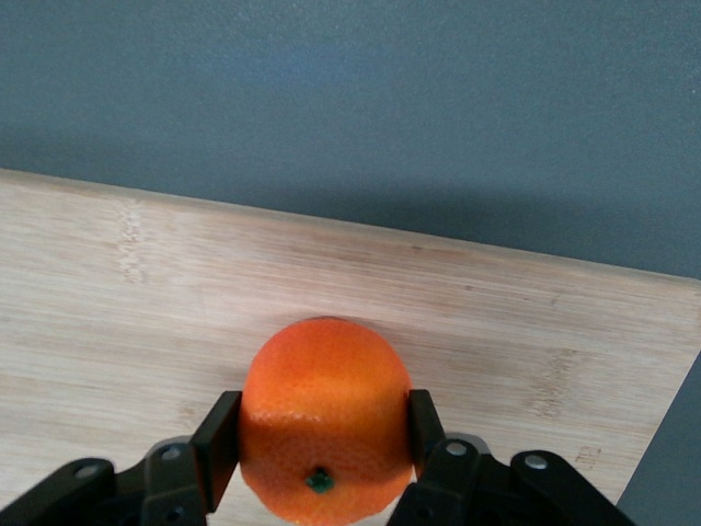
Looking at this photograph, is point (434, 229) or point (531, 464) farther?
point (434, 229)

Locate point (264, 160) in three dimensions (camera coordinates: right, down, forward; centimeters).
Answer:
(-3.5, -4.2, 16.6)

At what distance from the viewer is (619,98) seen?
0.15m

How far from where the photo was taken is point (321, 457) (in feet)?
0.43

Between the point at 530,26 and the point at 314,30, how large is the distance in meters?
0.08

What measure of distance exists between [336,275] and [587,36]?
12.5 centimetres

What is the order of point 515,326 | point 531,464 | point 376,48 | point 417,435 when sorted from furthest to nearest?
point 515,326 > point 376,48 > point 417,435 > point 531,464

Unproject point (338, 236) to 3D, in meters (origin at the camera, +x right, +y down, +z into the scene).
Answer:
(-0.006, -0.012, 0.163)

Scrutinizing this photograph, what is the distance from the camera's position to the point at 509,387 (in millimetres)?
186

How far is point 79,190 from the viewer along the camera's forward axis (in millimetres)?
161

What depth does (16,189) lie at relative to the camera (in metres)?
0.16

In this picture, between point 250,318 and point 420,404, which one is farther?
point 250,318

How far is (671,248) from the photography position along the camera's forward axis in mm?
176

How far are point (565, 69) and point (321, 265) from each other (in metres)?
0.12

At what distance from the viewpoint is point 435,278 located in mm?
168

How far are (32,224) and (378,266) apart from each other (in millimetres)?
136

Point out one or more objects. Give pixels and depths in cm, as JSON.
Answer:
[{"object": "orange", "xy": [323, 416], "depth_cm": 13.1}]

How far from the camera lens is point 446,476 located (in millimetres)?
101
